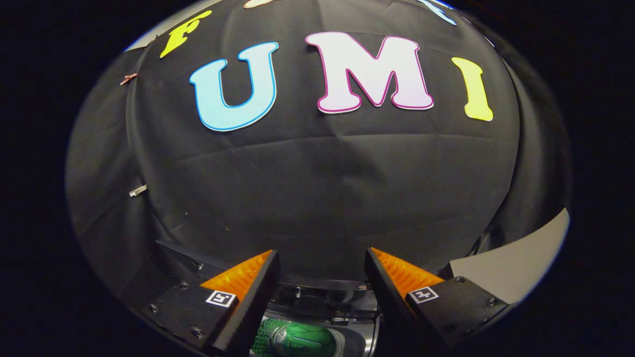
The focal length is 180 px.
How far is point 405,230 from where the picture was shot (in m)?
0.550

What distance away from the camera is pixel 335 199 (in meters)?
0.525

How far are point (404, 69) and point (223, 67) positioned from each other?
53.7 centimetres

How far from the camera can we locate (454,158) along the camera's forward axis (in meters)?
0.437

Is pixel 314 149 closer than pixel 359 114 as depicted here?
No

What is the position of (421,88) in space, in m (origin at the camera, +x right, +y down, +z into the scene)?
(0.291, -0.301, 0.372)

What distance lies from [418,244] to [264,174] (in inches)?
25.43

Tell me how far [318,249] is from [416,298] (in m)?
0.600

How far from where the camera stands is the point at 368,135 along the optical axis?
44.5cm

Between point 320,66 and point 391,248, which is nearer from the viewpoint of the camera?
point 320,66

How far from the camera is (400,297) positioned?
0.224ft

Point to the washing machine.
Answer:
(318, 328)

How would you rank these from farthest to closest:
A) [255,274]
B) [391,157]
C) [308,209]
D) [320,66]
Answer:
[308,209] > [391,157] > [320,66] > [255,274]

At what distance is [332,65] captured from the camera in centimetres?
37.4

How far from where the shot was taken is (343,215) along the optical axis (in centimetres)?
54.3

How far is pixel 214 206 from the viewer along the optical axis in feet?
1.865

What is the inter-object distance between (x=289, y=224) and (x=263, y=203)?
0.119 m

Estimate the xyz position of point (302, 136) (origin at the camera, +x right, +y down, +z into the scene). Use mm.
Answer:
(-40, -128, 460)
